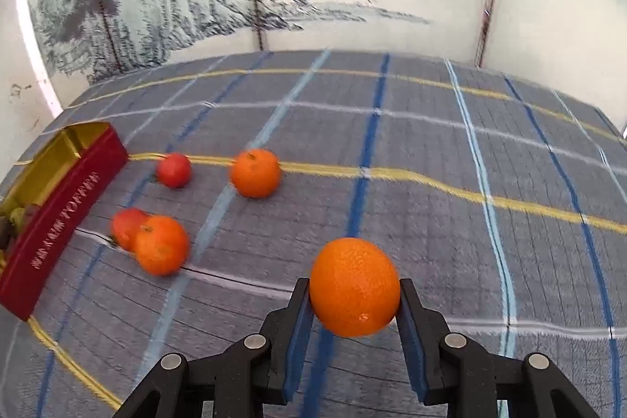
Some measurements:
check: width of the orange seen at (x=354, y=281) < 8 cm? yep
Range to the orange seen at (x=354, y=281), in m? 0.098 m
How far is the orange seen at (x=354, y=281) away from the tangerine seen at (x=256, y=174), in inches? 5.2 in
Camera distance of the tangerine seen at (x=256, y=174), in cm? 19.6 cm
